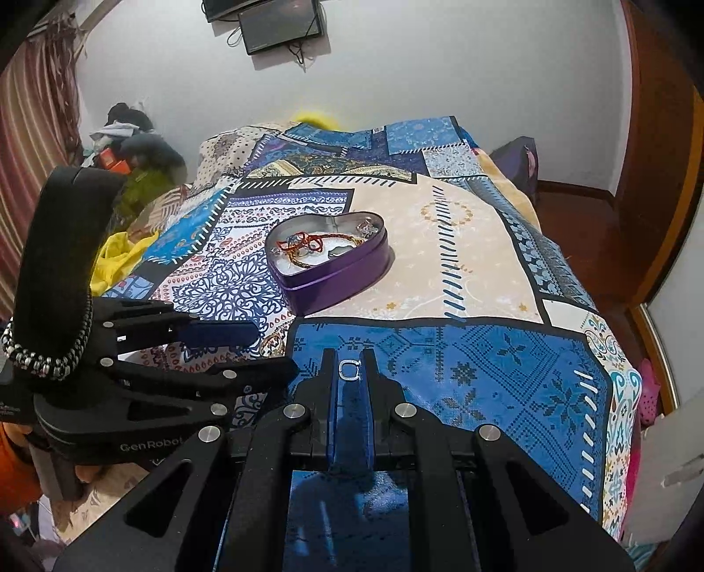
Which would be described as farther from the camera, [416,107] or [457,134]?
[416,107]

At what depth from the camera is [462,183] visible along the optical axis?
459 mm

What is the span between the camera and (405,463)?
0.065 m

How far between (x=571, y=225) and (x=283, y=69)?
69.27 inches

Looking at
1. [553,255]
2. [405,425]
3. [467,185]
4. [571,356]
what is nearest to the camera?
[405,425]

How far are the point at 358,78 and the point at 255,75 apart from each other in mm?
546

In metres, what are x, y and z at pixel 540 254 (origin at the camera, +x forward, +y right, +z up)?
(0.201, 0.183, 0.034)

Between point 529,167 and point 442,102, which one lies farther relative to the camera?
point 442,102

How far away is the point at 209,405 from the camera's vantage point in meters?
0.092

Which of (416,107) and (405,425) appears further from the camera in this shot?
(416,107)

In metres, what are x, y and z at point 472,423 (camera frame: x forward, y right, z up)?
(0.104, 0.060, -0.061)

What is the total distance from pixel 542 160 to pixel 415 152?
49.68 inches

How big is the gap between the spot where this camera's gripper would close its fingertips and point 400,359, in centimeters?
3.2

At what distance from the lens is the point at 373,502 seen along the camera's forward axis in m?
0.091

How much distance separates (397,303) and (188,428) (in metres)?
0.142

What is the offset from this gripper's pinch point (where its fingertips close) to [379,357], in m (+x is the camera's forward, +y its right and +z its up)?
(0.015, 0.019, 0.001)

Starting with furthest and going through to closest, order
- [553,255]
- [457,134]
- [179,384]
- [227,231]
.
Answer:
1. [457,134]
2. [227,231]
3. [553,255]
4. [179,384]

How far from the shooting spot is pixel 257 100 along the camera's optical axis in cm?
116.8

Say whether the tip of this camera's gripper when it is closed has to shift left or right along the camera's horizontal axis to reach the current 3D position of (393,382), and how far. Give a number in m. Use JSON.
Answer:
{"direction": "right", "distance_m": 0.017}

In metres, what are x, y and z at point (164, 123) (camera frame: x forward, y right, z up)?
(1.230, -1.160, 1.086)

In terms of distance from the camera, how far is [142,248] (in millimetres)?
502

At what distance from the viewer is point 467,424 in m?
0.105

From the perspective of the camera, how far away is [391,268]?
0.210 meters

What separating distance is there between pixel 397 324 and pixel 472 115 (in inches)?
57.94

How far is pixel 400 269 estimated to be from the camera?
0.207 metres

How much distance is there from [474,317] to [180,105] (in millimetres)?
1864

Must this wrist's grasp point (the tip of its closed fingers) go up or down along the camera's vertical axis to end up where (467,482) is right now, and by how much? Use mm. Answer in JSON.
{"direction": "down", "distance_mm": 17}
